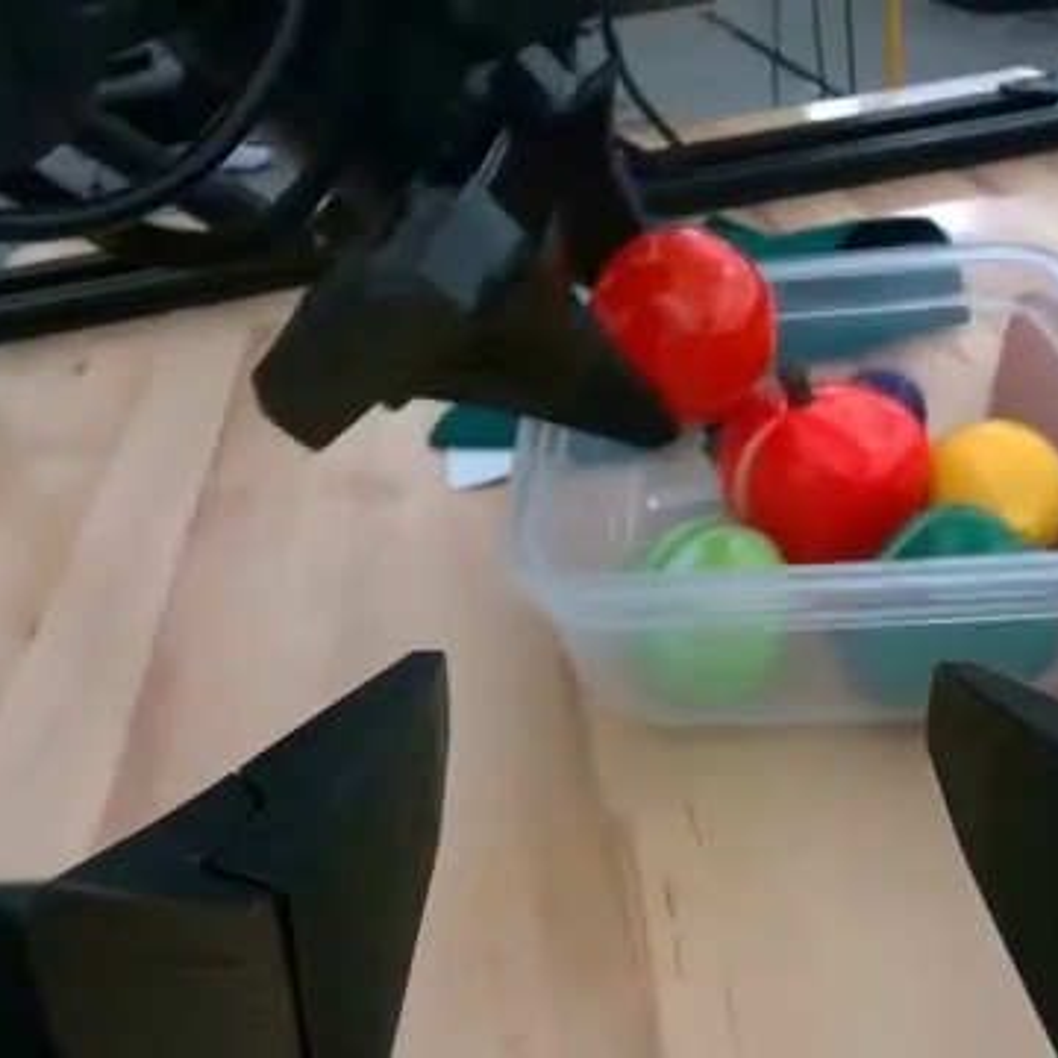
Where along the depth axis is the plastic container seen at (983, 318), counting from the camera, in centimeters? Digits only. 33.7
the round red toy tomato seen at (680, 304) how wide
(Unit: centimeters) Digits only. 4.3
What is the true 3D distance from the plastic container seen at (983, 318) to the ball seen at (1000, 471), in centimeters? Digits only. 9.2
